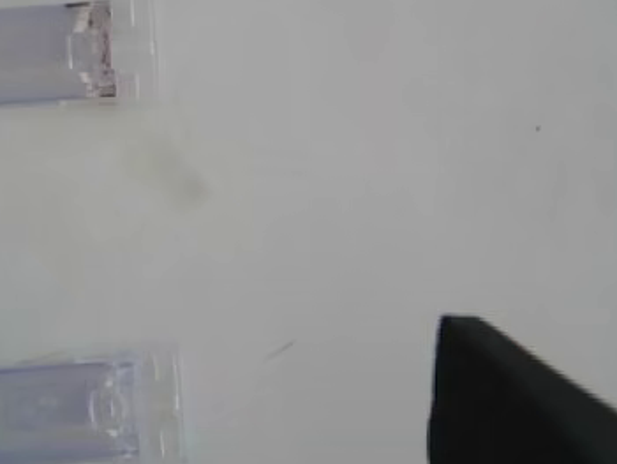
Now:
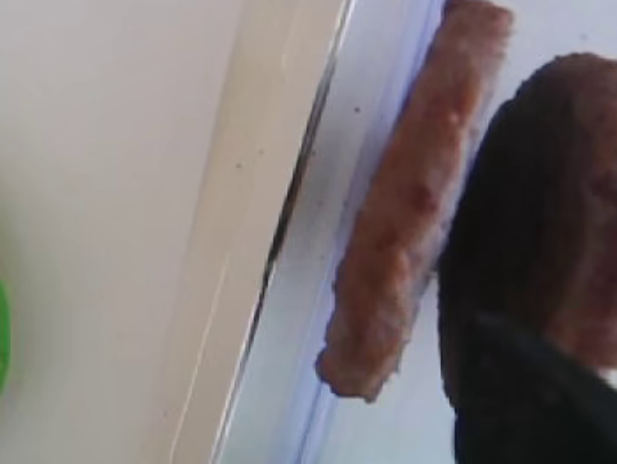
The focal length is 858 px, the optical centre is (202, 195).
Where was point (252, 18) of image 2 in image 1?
out of view
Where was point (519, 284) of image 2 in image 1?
out of view
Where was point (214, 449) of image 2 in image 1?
out of view
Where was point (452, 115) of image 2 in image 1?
out of view
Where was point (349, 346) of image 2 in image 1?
out of view
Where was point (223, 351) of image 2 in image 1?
out of view
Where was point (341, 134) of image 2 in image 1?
out of view
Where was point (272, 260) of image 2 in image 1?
out of view
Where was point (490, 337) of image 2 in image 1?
on the gripper
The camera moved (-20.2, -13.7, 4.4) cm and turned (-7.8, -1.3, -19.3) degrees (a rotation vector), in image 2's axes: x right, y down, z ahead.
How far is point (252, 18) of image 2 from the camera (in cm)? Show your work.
Same point in image 1: out of view, so can't triangulate
Depth ≈ 24.1 cm
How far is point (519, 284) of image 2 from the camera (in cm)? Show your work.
Same point in image 1: out of view, so can't triangulate
Depth ≈ 18.0 cm
